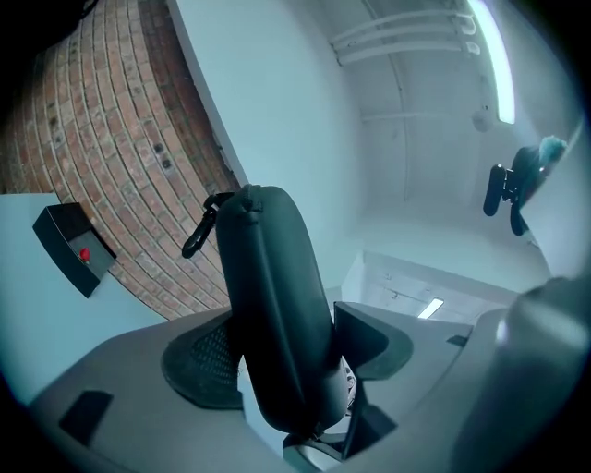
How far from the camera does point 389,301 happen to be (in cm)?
267.8

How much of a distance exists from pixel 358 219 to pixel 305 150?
119.1cm

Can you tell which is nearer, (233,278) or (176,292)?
(233,278)

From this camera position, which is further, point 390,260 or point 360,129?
point 360,129

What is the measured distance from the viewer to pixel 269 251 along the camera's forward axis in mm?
75

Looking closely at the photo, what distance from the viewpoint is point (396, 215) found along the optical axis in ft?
5.00

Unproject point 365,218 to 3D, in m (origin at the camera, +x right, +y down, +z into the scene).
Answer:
(0.918, -0.228, 1.644)

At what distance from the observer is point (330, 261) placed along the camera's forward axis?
3.967ft

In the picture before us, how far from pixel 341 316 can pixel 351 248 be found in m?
1.29

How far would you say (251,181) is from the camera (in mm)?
555

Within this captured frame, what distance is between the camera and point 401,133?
121.1cm

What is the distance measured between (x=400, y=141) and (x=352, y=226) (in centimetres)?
128.1

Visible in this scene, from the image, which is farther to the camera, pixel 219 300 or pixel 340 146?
pixel 340 146

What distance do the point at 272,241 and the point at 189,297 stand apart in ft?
2.42

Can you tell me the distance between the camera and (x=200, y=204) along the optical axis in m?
0.53

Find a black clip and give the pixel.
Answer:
(199, 230)

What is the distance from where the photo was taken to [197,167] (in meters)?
0.48

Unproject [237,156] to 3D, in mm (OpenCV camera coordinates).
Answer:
(-215, -315, 486)
